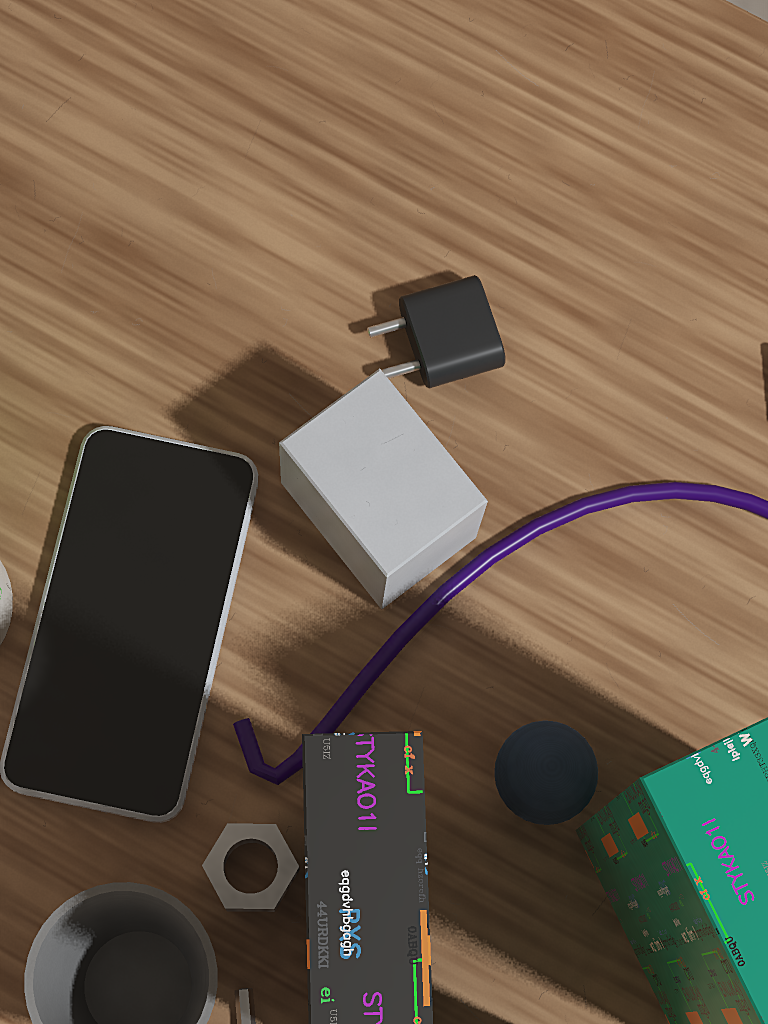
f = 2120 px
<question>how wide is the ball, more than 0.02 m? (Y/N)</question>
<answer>Y.</answer>
